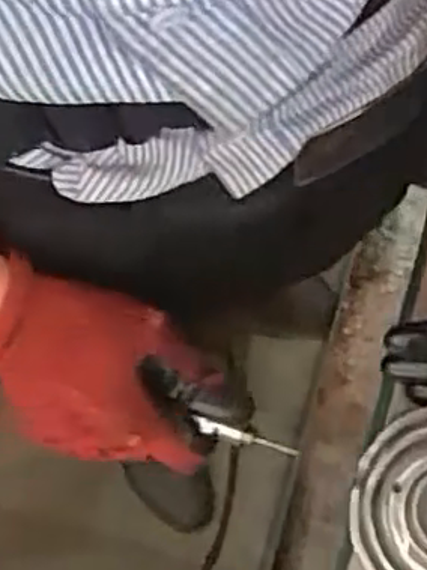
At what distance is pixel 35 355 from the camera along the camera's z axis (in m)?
0.40

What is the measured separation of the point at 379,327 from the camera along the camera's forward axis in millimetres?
1105

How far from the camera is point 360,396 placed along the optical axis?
1.06 meters

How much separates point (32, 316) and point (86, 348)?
2.8cm

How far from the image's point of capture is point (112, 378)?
404mm

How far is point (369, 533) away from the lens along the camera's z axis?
45.0 cm

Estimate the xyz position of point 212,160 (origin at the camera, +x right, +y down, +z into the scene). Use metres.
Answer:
(-0.001, -0.049, 0.347)

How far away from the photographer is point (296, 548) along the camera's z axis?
1022mm

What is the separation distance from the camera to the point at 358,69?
350 millimetres

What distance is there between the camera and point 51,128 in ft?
1.12

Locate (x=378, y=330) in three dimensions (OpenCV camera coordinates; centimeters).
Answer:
(20.3, 5.6, 110.5)

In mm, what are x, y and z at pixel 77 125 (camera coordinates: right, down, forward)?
(-53, -62, 341)

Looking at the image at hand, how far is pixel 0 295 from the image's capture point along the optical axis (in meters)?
0.40
